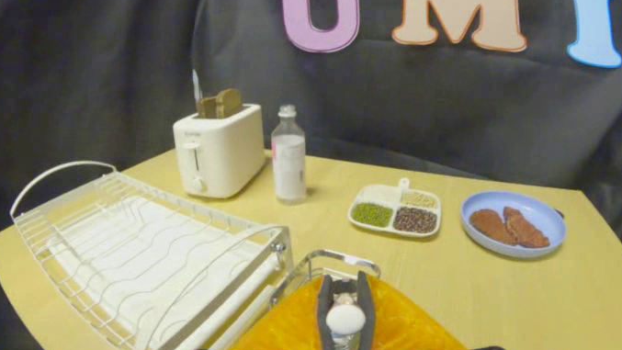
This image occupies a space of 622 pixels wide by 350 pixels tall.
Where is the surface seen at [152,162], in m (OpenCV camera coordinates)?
(-0.456, -0.036, 0.782)

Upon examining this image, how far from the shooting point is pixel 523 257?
348mm

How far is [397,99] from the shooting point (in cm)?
75.5

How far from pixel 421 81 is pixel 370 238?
508 mm

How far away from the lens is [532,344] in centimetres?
21.0

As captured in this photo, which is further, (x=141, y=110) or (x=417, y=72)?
(x=141, y=110)

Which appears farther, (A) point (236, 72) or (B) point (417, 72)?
(A) point (236, 72)

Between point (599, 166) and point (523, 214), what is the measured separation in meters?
0.403

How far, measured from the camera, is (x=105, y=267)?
1.129 feet

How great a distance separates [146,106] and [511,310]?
1119 mm

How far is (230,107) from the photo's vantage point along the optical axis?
58.8 cm

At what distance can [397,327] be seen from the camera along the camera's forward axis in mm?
90

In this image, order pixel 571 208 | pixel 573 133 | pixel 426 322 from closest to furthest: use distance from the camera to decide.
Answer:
pixel 426 322
pixel 571 208
pixel 573 133

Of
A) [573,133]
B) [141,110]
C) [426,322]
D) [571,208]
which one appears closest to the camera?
[426,322]

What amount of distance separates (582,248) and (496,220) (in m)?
0.173

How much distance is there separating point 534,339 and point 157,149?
115.2 centimetres

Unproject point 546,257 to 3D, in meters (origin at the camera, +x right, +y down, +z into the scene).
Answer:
(0.347, 0.151, 0.335)

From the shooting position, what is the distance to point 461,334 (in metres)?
0.254

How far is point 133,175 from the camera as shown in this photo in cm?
69.9

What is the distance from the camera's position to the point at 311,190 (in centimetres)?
60.9

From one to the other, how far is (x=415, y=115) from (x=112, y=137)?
93.2cm

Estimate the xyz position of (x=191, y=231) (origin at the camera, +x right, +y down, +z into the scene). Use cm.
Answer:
(-19.0, 10.2, 44.4)
